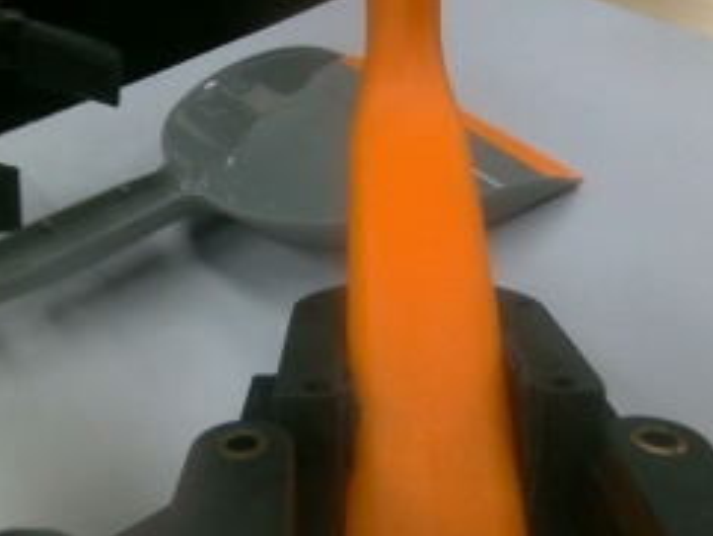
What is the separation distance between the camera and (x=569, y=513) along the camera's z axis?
7.5 cm

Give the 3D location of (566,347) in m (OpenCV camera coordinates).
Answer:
(0.028, 0.011, 0.084)

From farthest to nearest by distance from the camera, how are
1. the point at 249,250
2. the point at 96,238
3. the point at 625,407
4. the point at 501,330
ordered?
the point at 249,250
the point at 96,238
the point at 625,407
the point at 501,330

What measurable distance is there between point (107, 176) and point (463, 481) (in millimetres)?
328

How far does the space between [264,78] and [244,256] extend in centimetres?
13.4

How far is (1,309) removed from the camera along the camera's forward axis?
28.3 centimetres

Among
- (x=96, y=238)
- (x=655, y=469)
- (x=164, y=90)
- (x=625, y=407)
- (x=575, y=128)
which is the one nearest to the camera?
(x=655, y=469)

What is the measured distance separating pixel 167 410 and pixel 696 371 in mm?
182

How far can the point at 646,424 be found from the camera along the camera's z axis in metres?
0.070

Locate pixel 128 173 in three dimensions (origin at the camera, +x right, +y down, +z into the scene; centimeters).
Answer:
(-12.5, -5.2, 35.4)

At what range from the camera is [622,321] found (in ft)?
0.752

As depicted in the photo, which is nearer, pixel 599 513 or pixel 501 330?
pixel 599 513

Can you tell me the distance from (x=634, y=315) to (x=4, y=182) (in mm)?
210

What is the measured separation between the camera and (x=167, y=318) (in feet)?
0.864

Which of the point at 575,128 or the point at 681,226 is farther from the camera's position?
the point at 575,128

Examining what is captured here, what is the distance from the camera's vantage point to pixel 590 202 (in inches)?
10.97

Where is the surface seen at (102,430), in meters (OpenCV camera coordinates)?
(-0.091, 0.058, 0.226)

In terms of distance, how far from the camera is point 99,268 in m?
0.293

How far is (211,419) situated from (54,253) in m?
0.089

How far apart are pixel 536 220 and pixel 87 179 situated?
0.797 ft

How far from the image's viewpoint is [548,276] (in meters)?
0.250

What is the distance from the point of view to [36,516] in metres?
0.204
